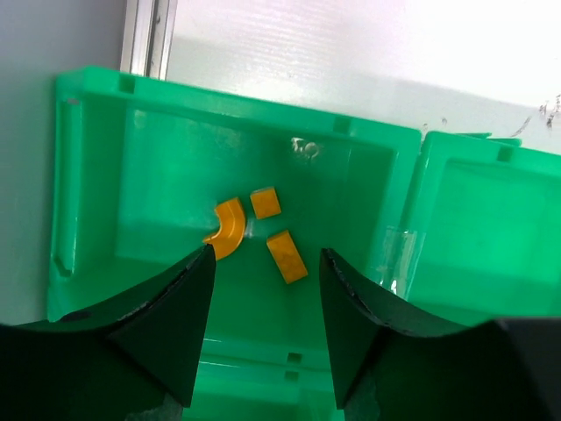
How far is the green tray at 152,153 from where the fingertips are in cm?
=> I'd put it at 11.5 centimeters.
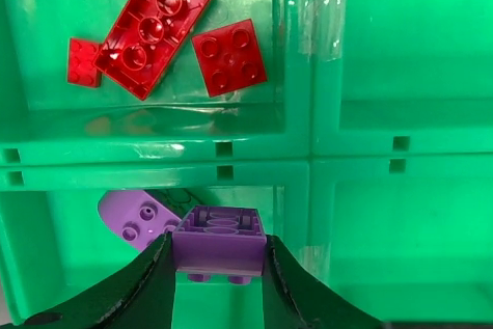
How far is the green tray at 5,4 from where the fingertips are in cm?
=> I'd put it at 18.0 centimeters.
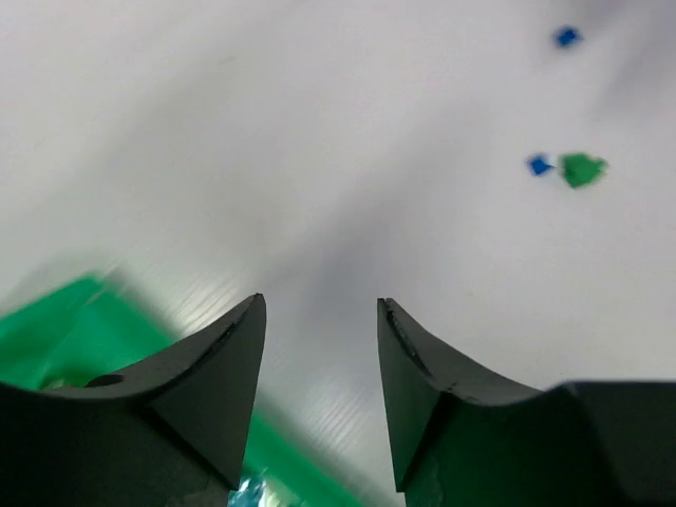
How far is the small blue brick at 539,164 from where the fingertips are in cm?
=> I'd put it at 30.2 centimeters.
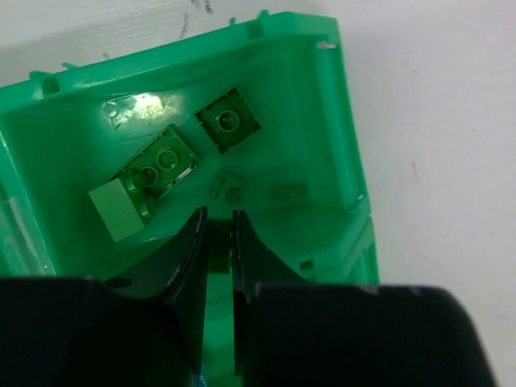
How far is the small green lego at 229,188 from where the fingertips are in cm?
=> I'd put it at 9.0 centimeters.
